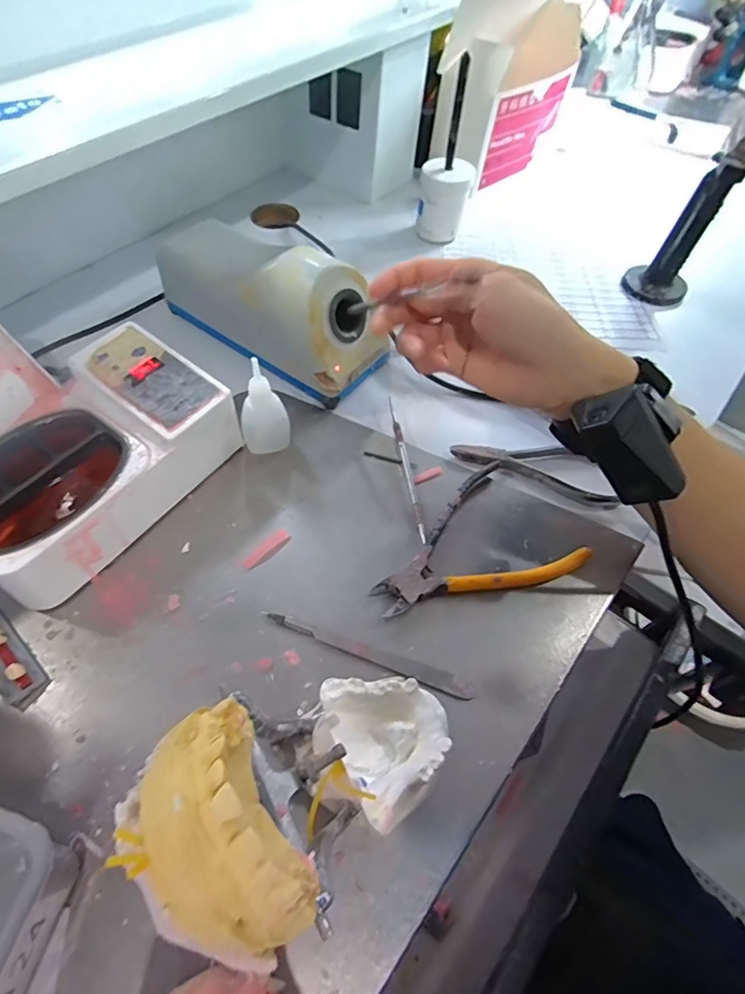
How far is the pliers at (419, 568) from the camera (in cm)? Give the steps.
Opposite edges: (502, 463), (371, 594)
Actual size parallel to the image plane ≈ 12.6 cm
Size in pixels = √((502 - 371)² + (594 - 463)²) = 185 px
Focal length ≈ 490 px
Depth = focal length × actual size / size in pixels = 490 × 12.6 / 185 = 33.4 cm
